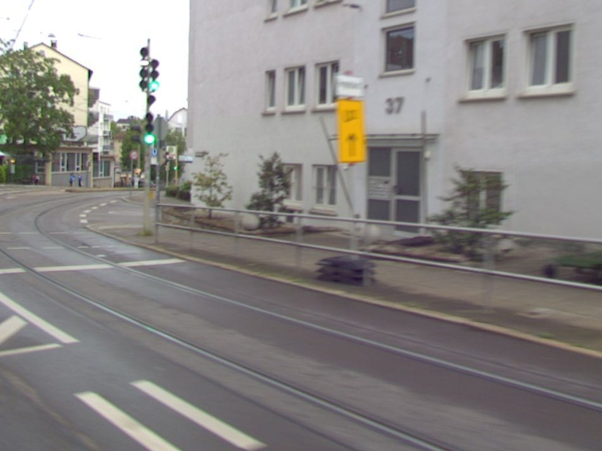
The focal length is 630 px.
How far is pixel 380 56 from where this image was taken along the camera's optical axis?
597 inches

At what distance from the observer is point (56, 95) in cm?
6534

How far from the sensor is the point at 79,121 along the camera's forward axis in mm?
74583

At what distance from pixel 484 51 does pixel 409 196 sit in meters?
3.59

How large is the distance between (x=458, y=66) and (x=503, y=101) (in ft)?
4.63

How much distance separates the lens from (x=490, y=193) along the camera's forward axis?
13062mm

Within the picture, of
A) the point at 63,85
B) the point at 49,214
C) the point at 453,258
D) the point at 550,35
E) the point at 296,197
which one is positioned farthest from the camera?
the point at 63,85

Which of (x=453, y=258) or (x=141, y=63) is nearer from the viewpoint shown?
(x=453, y=258)

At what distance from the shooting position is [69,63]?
7344 cm

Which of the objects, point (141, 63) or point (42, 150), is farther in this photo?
point (42, 150)

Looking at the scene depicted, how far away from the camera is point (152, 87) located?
54.7 feet

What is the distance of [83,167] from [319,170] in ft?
212

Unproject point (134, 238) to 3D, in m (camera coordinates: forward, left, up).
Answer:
(15.57, 4.04, -0.28)

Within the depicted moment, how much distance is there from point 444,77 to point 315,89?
460 cm

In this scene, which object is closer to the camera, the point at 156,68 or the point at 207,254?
the point at 207,254

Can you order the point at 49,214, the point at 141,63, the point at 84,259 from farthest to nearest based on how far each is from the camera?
the point at 49,214 > the point at 141,63 > the point at 84,259

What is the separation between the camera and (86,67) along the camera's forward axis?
243ft

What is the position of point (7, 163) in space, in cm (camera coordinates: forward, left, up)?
(6591, 3054, 637)

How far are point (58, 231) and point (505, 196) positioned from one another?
1190 centimetres

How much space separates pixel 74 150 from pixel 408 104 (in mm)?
65117

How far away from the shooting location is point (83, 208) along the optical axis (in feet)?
99.4

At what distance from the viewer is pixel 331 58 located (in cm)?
1667

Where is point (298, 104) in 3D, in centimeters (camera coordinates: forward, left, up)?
(1795, 7, 337)
